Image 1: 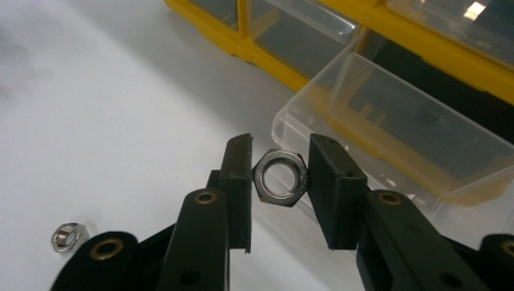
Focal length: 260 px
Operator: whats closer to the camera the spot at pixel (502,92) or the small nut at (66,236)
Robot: the spot at pixel (502,92)
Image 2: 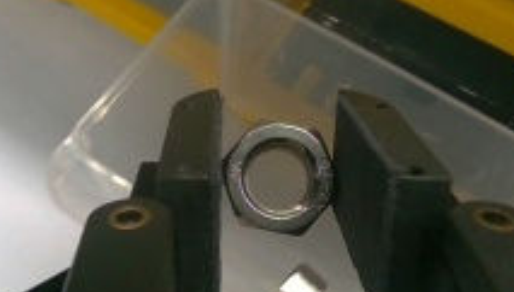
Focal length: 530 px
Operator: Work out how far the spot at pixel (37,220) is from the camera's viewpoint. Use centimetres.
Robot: 21.9 cm
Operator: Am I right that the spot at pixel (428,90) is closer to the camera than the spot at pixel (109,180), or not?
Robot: no
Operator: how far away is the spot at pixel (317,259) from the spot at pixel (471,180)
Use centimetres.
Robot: 8.0 cm
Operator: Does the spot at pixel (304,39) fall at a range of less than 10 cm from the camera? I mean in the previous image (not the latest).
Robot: no
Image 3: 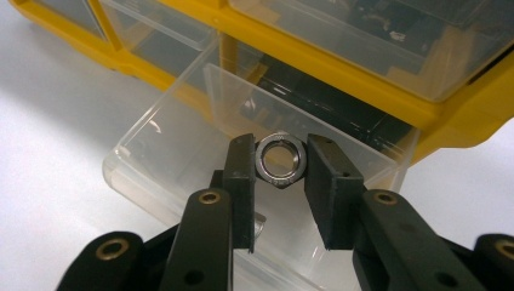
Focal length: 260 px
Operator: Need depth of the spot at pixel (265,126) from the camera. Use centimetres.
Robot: 17.1 cm
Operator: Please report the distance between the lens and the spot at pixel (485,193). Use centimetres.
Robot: 23.2 cm
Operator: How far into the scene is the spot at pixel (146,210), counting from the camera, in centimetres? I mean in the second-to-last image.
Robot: 7.3 cm
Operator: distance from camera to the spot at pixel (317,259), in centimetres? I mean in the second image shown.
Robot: 22.3 cm
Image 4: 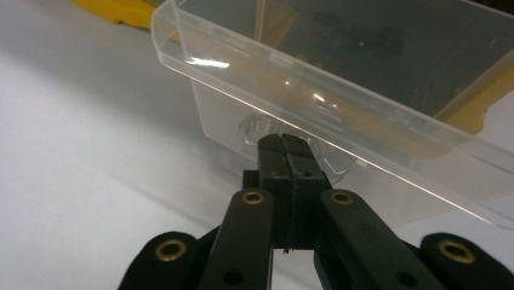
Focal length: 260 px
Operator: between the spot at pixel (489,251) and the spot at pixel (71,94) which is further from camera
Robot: the spot at pixel (71,94)
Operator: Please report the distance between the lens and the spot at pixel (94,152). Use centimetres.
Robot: 16.7 cm
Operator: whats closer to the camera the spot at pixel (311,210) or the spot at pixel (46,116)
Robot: the spot at pixel (311,210)
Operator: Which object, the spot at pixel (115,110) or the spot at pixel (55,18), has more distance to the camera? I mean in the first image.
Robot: the spot at pixel (55,18)
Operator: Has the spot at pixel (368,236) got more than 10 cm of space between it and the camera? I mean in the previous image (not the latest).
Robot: no
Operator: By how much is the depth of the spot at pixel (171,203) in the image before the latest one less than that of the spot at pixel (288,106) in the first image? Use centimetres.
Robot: 5.7 cm
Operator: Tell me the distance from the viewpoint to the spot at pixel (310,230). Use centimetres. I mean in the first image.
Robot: 21.6 cm
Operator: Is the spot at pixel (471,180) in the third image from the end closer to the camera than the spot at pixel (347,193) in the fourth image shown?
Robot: no
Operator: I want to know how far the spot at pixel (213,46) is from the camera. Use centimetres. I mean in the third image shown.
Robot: 15.0 cm
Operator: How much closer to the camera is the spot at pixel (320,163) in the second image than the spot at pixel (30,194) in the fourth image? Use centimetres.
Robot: 5.4 cm
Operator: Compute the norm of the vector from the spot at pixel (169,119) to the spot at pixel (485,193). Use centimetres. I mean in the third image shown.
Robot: 27.2 cm
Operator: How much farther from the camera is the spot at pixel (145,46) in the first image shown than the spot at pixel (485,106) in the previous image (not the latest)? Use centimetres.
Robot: 21.6 cm
